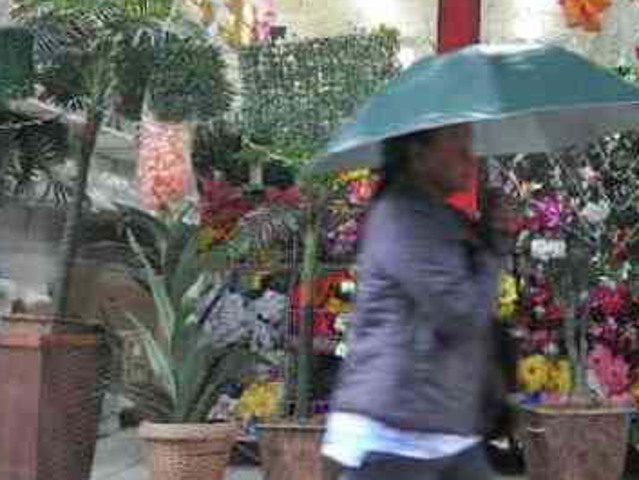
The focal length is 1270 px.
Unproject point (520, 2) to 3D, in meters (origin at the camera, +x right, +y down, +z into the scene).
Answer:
(1.82, -2.15, 11.33)

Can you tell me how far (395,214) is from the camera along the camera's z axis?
2.63 metres

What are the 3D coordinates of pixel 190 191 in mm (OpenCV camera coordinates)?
(-556, -215, 5634)

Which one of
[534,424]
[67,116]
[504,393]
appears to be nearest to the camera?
[504,393]

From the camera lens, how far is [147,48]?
4.99 metres

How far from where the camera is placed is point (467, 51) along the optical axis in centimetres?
275

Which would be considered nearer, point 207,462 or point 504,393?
point 504,393

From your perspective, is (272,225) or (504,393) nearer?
(504,393)

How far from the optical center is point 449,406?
8.44ft

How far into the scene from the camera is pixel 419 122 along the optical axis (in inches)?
100

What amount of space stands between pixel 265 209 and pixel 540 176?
112 centimetres

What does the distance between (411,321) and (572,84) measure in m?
0.65

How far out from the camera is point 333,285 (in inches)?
223

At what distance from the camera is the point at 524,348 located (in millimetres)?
5330

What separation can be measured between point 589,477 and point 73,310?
134 inches

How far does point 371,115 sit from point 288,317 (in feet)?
9.81

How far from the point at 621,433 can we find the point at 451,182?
7.48 ft

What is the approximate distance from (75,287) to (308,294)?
2370mm

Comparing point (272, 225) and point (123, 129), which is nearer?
point (272, 225)

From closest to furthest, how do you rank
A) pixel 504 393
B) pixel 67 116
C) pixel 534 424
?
pixel 504 393, pixel 534 424, pixel 67 116

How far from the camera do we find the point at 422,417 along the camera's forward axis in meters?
2.54

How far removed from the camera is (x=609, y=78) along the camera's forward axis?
2843mm

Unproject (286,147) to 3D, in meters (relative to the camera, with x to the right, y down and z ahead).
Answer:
(-0.13, -0.38, 5.26)
